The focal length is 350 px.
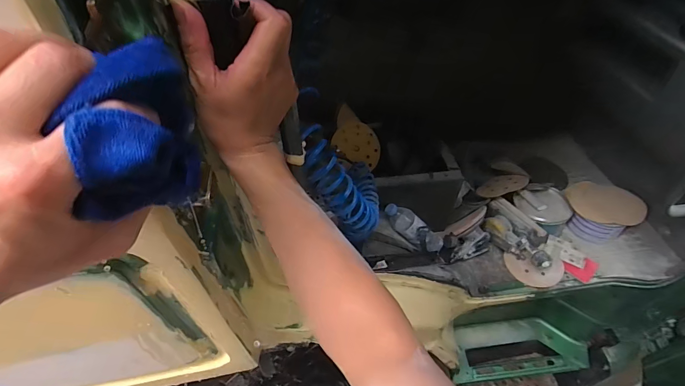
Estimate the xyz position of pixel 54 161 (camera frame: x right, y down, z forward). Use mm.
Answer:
(-118, -13, 144)

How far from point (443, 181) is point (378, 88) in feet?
1.30

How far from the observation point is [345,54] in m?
1.12

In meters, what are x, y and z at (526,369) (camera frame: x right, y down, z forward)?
(0.638, 0.611, 1.222)

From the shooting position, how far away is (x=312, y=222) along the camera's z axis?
0.33 metres

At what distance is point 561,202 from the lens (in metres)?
0.97

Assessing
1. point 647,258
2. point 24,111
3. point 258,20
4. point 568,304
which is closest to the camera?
point 24,111

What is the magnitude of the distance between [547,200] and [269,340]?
82.3 cm

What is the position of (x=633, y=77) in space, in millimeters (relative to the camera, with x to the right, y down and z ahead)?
(623, -247, 755)

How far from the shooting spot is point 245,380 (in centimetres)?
111.9

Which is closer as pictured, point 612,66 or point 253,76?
point 253,76

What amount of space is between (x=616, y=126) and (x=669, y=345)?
22.82 inches

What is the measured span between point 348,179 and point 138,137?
0.39 metres

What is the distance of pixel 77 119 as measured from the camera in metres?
0.15

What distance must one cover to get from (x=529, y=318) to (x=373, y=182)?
82.8cm

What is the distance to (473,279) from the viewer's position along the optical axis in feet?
2.98

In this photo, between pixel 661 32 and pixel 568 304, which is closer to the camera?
pixel 661 32

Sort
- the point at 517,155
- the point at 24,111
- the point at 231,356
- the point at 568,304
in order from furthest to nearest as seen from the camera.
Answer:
1. the point at 517,155
2. the point at 568,304
3. the point at 231,356
4. the point at 24,111

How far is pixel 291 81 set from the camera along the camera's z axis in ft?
1.03

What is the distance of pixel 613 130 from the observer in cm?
96.3

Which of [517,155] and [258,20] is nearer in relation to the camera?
[258,20]

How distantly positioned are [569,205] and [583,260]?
0.483 feet

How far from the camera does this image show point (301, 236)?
325 mm
